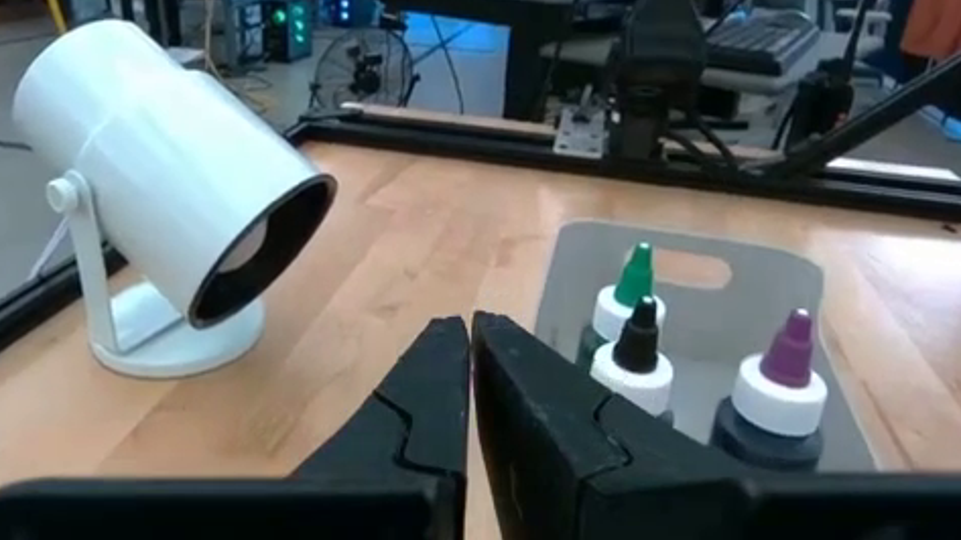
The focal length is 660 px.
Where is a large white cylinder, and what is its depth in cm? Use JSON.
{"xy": [200, 179], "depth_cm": 32.2}
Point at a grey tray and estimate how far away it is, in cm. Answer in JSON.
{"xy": [724, 321], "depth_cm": 38.9}
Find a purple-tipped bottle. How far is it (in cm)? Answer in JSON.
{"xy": [773, 409], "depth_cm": 22.3}
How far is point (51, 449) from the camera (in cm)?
32.3
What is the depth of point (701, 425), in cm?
34.9
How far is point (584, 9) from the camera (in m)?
1.080
